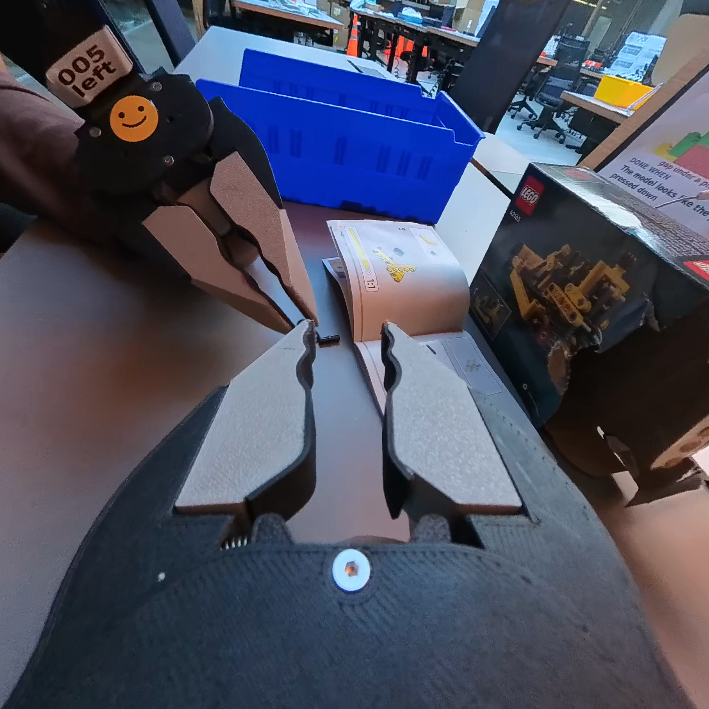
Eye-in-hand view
The surface at (33, 493) appears at a camera distance of 14.5 cm.
Measured in 3D, the distance from the surface at (257, 61) to the surface at (126, 326) is 42.7 cm.
Measured in 3D, the distance from the surface at (458, 457) to the surface at (692, 192) is 28.0 cm.
Of the surface at (458, 457) and the surface at (126, 326), nearest the camera position is the surface at (458, 457).
